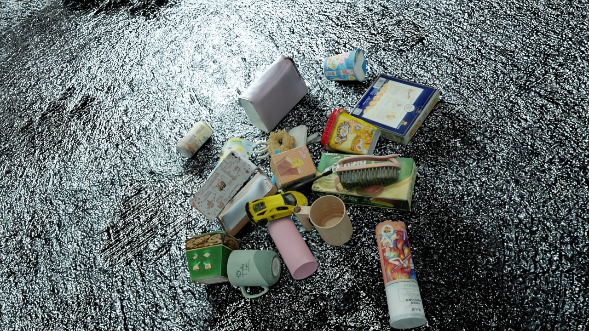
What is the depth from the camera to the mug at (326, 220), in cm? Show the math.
Edges: (321, 196), (339, 246)
Physical size across the view ≈ 12.3 cm
Size in the image = √((339 - 321)² + (246 - 196)²) = 53 px
Focal length ≈ 420 px
Depth = focal length × physical size / size in the image = 420 × 12.3 / 53 = 97.5 cm
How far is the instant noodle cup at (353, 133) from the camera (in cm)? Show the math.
Edges: (325, 124), (376, 144)
Physical size across the view ≈ 14.1 cm
Size in the image = √((376 - 325)² + (144 - 124)²) = 55 px
Depth = focal length × physical size / size in the image = 420 × 14.1 / 55 = 107.7 cm
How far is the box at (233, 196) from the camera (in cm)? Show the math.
Edges: (254, 164), (210, 220)
Physical size across the view ≈ 18.5 cm
Size in the image = √((254 - 210)² + (220 - 164)²) = 71 px
Depth = focal length × physical size / size in the image = 420 × 18.5 / 71 = 109.4 cm
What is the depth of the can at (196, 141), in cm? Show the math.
Edges: (208, 124), (181, 154)
Physical size across the view ≈ 12.7 cm
Size in the image = √((208 - 181)² + (154 - 124)²) = 40 px
Depth = focal length × physical size / size in the image = 420 × 12.7 / 40 = 133.3 cm
